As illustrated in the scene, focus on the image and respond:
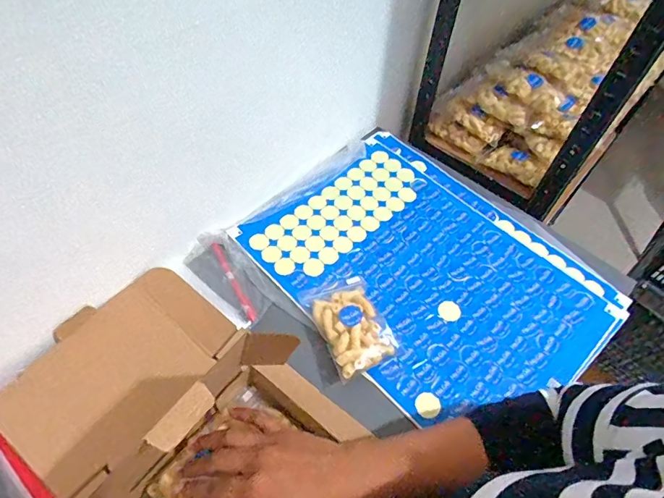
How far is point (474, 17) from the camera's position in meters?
0.744

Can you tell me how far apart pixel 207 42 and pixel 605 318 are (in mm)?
656

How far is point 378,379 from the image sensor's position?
1.735 ft

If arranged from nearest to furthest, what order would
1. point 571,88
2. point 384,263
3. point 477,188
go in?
point 384,263 < point 477,188 < point 571,88

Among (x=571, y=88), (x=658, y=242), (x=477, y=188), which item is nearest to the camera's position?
(x=477, y=188)

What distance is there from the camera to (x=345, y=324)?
21.04 inches

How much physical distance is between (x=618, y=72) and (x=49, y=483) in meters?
0.774

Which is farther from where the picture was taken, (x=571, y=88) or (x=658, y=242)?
(x=658, y=242)

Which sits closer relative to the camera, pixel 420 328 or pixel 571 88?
pixel 420 328

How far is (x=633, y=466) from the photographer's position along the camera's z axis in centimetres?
24.6

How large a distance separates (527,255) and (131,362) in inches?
21.94

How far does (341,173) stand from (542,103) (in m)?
0.354

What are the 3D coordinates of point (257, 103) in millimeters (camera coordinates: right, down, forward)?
(-114, -223, 657)

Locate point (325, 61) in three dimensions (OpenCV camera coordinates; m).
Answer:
(-0.010, -0.290, 0.667)

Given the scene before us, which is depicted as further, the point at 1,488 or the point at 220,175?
the point at 220,175

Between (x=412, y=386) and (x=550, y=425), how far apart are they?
177 mm

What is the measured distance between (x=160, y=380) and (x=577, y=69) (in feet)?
2.770

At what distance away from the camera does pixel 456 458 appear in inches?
14.43

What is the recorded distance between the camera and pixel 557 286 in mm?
604

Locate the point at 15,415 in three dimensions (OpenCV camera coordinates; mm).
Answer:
(-337, 177, 458)

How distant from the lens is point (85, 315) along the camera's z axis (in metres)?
0.529

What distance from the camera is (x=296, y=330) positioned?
569 millimetres

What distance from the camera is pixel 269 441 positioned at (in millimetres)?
370
